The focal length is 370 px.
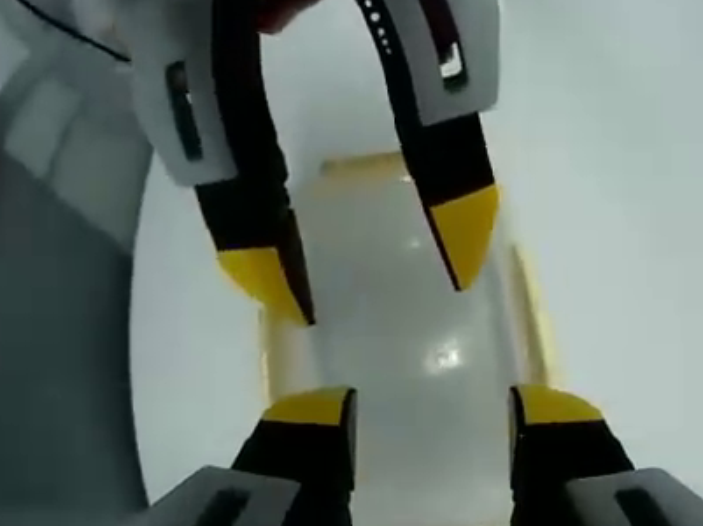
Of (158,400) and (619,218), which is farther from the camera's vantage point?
(158,400)

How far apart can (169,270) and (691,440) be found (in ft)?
1.28

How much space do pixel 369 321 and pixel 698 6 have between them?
609mm

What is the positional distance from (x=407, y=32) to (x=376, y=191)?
0.574ft

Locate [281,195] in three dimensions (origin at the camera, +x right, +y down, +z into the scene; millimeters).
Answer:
(-24, -22, 120)

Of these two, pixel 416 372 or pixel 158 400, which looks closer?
pixel 416 372

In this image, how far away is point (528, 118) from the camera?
9.60 inches

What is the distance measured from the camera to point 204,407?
0.752ft

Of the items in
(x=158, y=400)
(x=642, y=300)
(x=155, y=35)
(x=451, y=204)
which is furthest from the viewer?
(x=158, y=400)

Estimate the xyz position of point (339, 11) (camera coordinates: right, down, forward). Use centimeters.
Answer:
(-2.6, -26.8, 33.7)

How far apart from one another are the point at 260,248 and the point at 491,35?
0.317ft

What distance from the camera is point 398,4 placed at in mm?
71

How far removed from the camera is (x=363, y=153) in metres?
0.26

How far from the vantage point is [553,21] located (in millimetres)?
276

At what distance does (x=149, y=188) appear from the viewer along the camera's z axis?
305 millimetres

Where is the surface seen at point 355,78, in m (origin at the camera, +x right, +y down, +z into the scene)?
(-0.002, -0.158, 0.293)

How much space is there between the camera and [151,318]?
26.0cm

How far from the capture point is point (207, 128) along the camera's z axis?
0.10m

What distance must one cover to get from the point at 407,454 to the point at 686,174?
0.954ft

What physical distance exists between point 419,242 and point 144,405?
0.24m

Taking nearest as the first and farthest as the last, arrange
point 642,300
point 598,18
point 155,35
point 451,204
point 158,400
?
point 155,35
point 451,204
point 642,300
point 158,400
point 598,18

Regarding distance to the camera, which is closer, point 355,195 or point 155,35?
point 155,35

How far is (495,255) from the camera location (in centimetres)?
21.8
